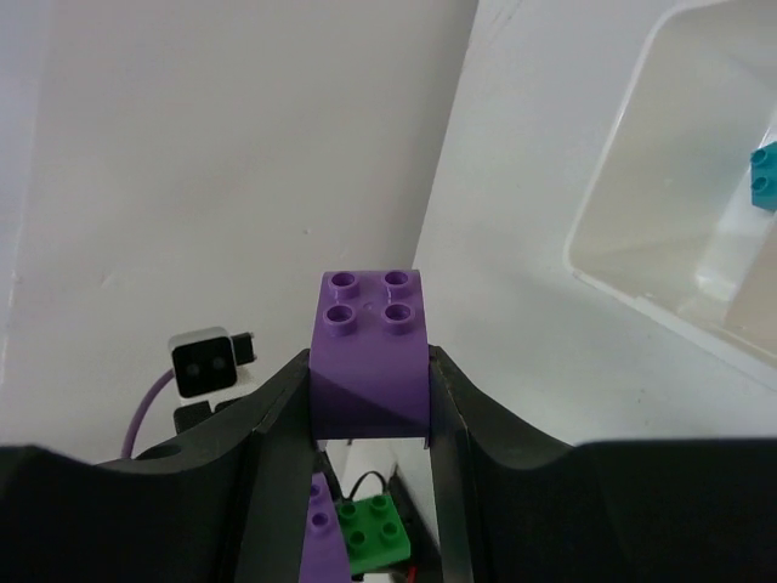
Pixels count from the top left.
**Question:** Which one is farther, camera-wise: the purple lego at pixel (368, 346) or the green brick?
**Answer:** green brick

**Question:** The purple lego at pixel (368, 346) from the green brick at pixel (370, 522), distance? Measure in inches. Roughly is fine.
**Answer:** 5

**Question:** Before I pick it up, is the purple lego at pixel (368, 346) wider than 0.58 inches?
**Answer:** Yes

